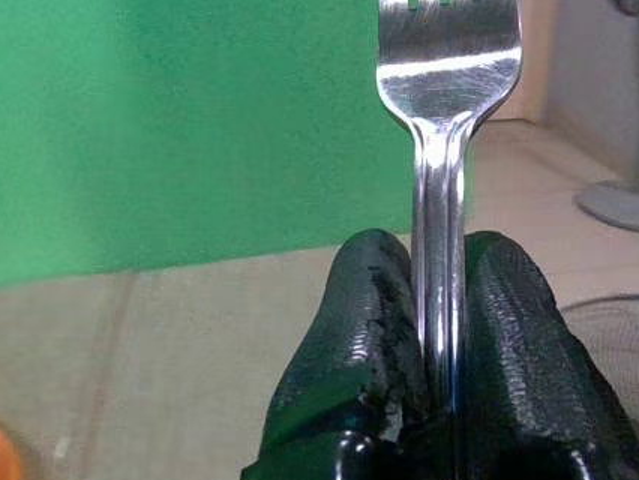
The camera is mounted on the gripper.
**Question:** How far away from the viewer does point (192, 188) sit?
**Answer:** 0.414 m

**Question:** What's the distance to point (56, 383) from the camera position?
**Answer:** 0.373 m

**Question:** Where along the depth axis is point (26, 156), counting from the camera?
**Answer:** 0.393 m

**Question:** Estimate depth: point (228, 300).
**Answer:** 0.426 m

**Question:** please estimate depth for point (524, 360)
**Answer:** 0.064 m

